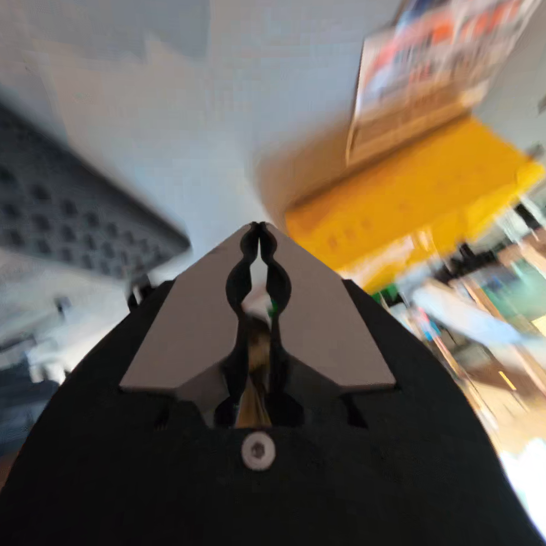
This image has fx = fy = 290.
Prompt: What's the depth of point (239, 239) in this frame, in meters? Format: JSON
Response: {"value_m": 0.116}

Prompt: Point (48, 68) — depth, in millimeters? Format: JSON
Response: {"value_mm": 138}

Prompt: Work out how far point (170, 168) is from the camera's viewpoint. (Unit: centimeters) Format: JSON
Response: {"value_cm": 23.1}

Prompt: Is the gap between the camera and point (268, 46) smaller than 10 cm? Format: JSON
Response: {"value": false}

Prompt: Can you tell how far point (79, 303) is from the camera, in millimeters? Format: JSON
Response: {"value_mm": 1781}

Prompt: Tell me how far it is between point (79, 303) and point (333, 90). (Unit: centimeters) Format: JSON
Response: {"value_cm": 202.8}

